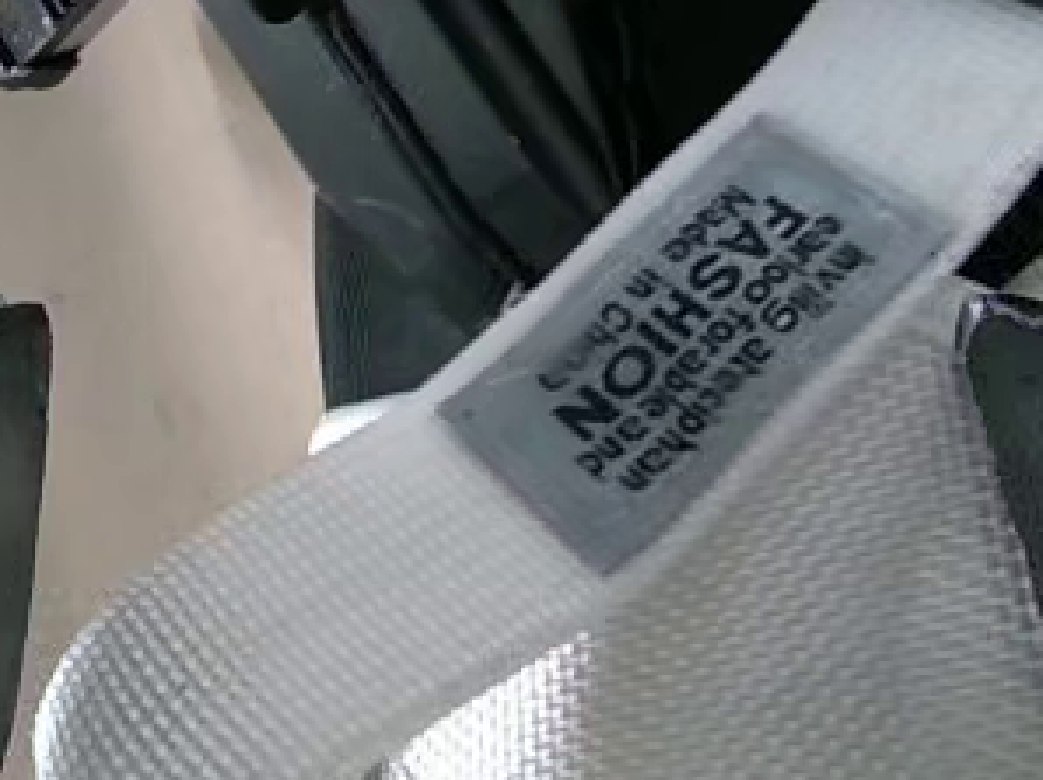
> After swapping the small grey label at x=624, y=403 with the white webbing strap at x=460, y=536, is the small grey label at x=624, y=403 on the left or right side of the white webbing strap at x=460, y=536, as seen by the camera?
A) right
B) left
B
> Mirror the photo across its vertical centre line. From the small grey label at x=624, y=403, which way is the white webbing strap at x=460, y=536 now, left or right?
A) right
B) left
A
